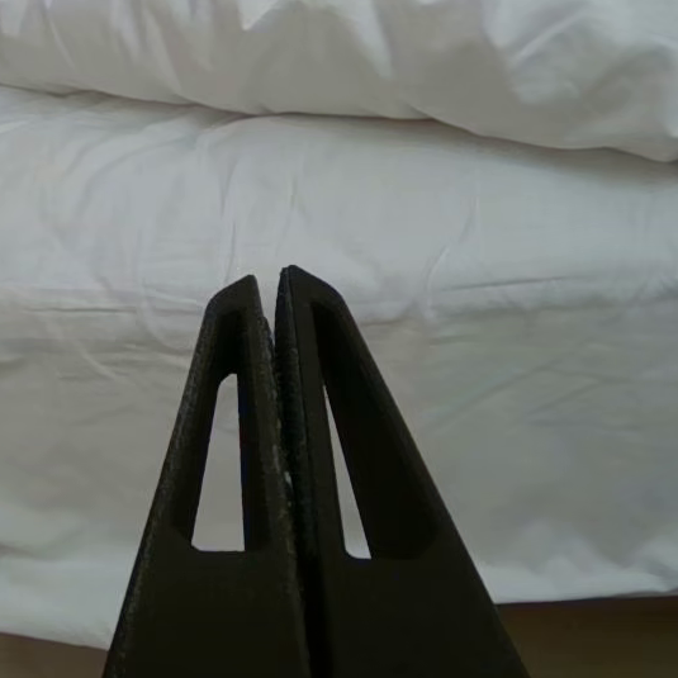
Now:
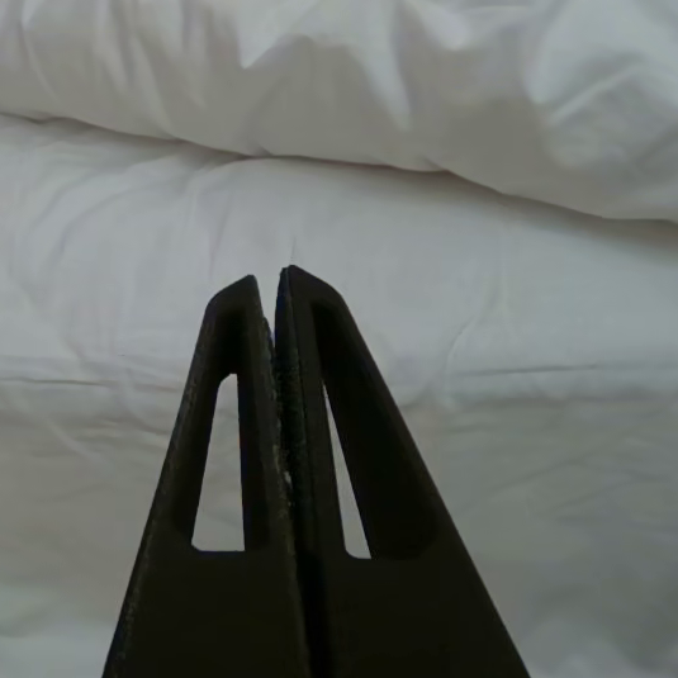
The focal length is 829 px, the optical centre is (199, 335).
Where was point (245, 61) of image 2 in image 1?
[246, 24]
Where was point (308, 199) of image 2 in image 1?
[305, 147]
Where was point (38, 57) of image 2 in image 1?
[60, 33]
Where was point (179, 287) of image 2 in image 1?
[193, 224]
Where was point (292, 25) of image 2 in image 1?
out of view
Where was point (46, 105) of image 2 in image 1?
[67, 77]
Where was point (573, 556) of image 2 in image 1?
[549, 459]
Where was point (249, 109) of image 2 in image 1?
[250, 69]
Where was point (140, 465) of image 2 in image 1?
[161, 385]
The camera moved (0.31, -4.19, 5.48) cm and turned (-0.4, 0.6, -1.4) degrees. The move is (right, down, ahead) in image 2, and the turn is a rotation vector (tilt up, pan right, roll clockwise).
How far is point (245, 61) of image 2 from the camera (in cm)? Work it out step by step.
Match in image 1: (246, 24)
Lens distortion: small
With the camera's turn undone = (246, 24) rotated by (0.4, -0.6, 1.4) degrees = (245, 19)
Shift in y = 19 − 61 = -42 px
Pixels from centre = 19 − 335 = -316 px
Depth = (focal length × move down − pixels from centre × move ahead) / shift = (829 × (-4.19) − (-316) × 5.48) / (-42) = (-3473.51 − (-1731.68)) / (-42) = -1741.83 / (-42) = 41.5 cm
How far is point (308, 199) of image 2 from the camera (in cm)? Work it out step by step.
Match in image 1: (305, 147)
Lens distortion: small
With the camera's turn undone = (305, 147) rotated by (0.4, -0.6, 1.4) degrees = (301, 144)
Shift in y = 144 − 199 = -55 px
Pixels from centre = 144 − 335 = -191 px
Depth = (focal length × move down − pixels from centre × move ahead) / shift = (829 × (-4.19) − (-191) × 5.48) / (-55) = (-3473.51 − (-1046.68)) / (-55) = -2426.83 / (-55) = 44.1 cm
